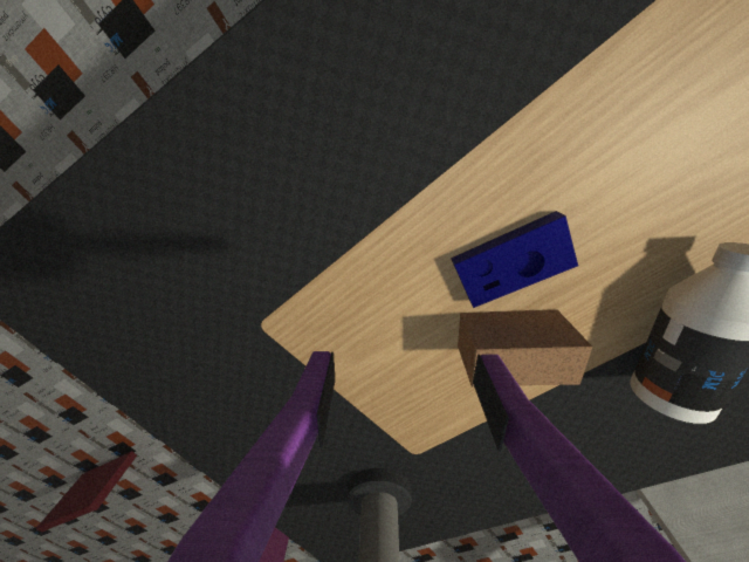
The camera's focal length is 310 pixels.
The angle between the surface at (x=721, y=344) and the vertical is 62°.
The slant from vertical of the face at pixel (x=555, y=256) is 90°.
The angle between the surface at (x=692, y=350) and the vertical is 38°.
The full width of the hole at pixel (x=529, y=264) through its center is 1.0 in.
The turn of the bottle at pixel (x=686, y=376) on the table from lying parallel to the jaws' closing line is 87°.
